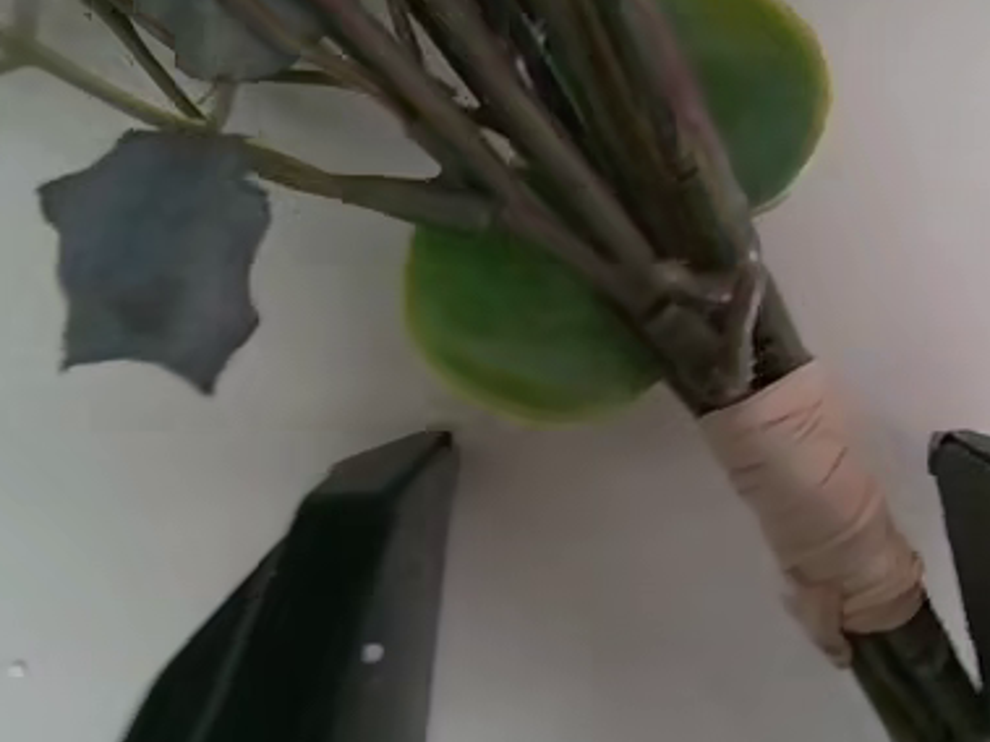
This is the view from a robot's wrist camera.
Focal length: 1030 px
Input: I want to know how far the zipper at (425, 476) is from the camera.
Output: zipper not visible
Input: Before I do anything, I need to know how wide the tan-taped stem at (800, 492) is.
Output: 1.2 cm
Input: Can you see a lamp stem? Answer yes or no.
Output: no
